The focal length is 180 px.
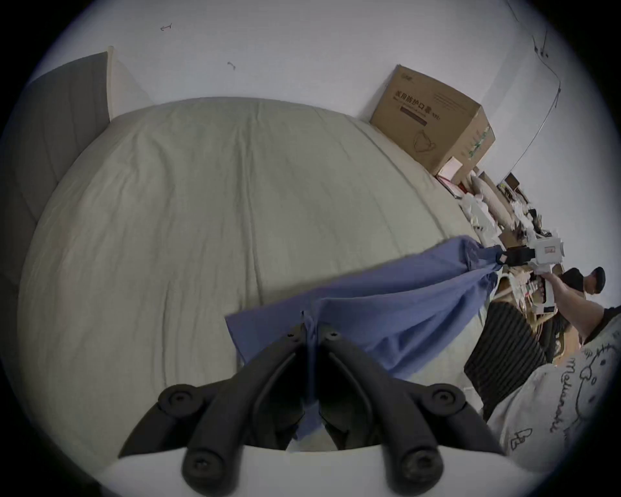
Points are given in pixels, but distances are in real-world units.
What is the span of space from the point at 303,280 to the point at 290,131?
18.24 inches

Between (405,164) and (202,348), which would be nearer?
(202,348)

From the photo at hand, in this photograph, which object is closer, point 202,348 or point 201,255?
point 202,348

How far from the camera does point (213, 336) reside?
150 mm

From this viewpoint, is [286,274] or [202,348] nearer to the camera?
[202,348]

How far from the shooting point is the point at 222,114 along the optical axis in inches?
17.56

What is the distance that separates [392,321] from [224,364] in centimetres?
18.4

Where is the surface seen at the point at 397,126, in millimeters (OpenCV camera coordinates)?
(522, -745, 873)

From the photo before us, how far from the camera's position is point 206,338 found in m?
0.146

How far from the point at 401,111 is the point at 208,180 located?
1146mm

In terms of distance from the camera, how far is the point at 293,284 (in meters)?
0.209

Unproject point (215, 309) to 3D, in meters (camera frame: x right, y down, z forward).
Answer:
(-0.097, 0.061, 0.165)

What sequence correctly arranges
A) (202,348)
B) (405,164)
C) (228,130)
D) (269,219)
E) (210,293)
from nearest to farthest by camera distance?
(202,348), (210,293), (269,219), (228,130), (405,164)

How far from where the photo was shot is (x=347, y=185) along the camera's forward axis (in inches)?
14.57

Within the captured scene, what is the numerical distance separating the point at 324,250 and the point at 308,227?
0.138ft

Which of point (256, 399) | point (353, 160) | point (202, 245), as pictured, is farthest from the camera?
point (353, 160)

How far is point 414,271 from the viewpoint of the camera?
268mm

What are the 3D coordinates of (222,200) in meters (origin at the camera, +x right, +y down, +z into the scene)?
(-0.130, -0.072, 0.245)

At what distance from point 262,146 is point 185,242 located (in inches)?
11.41

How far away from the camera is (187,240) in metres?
0.194

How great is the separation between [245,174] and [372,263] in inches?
10.17

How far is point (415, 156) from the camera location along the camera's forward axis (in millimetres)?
835

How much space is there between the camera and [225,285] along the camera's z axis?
182 millimetres
